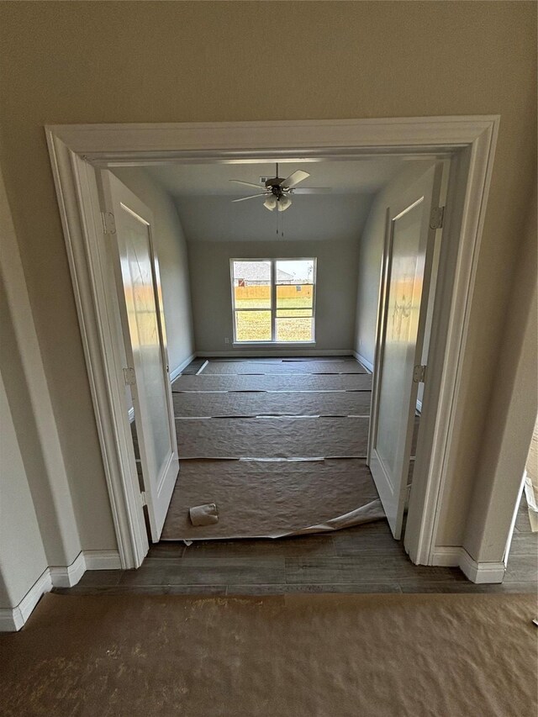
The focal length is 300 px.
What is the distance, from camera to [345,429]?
310 cm

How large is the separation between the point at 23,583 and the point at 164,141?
1977 millimetres

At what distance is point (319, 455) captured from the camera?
8.69ft

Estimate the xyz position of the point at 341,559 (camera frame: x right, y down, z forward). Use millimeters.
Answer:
(402, 1110, 1665)

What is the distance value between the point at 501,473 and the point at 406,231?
1.29 metres

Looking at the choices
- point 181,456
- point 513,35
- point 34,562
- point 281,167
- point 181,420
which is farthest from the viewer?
point 281,167

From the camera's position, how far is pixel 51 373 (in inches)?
53.8

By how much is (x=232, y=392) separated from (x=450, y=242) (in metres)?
3.43

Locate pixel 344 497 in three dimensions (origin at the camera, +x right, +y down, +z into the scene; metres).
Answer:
(0.53, 0.98, 2.13)

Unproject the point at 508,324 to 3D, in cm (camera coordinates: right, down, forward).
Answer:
(101, -15, 127)

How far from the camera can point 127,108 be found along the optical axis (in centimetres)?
112

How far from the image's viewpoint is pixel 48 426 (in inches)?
54.2

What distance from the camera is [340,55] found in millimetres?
1078

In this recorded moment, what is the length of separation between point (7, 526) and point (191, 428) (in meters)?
1.95

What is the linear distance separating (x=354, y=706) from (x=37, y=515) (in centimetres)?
153

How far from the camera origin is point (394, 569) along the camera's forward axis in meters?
1.59

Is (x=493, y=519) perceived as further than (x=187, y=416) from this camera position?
No

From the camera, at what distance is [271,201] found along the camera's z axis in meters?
3.94

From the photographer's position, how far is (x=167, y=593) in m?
1.49

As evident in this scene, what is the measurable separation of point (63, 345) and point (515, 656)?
7.50 ft

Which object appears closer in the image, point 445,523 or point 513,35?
point 513,35

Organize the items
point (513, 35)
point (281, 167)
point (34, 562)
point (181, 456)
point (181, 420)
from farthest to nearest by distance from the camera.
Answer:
point (281, 167)
point (181, 420)
point (181, 456)
point (34, 562)
point (513, 35)
